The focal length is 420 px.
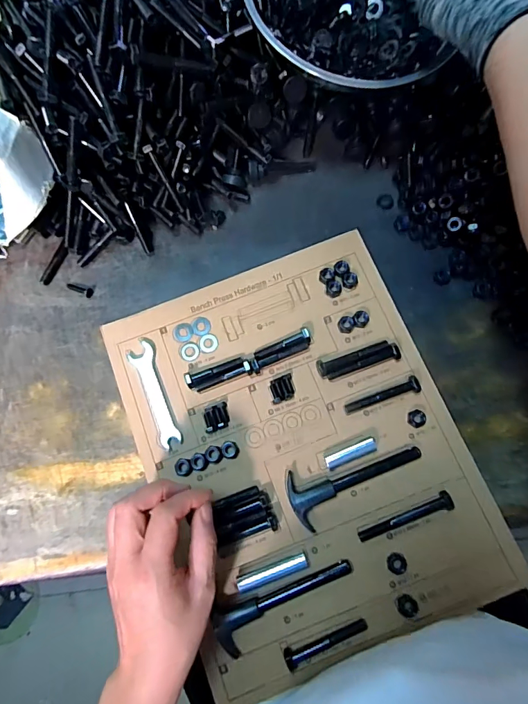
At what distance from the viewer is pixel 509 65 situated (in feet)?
0.961

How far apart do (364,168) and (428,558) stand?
1.362ft

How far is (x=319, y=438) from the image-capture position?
41.2 centimetres

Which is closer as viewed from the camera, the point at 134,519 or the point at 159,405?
the point at 134,519

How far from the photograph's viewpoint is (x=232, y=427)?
420 millimetres

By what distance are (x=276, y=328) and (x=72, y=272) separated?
242mm

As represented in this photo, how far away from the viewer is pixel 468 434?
40.4cm

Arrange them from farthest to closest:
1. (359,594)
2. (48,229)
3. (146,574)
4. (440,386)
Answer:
(48,229), (440,386), (359,594), (146,574)

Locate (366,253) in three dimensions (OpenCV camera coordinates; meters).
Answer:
(0.112, -0.107, 0.453)

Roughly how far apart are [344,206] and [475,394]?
24.5cm

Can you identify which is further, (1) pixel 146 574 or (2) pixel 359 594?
(2) pixel 359 594

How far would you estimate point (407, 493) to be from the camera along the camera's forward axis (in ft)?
1.293

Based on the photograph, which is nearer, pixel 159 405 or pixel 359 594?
pixel 359 594

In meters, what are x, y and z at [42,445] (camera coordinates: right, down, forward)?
(-0.229, 0.097, 0.429)

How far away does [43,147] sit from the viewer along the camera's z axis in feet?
1.339

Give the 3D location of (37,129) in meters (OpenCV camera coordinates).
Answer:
(-0.218, -0.214, 0.399)

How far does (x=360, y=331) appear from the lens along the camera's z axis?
432 mm

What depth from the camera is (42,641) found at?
103.2 centimetres

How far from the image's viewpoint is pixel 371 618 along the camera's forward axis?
14.64 inches

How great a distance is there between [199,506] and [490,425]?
11.34 inches

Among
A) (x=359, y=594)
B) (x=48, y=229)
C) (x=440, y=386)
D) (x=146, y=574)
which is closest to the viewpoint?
(x=146, y=574)

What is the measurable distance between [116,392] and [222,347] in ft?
0.398
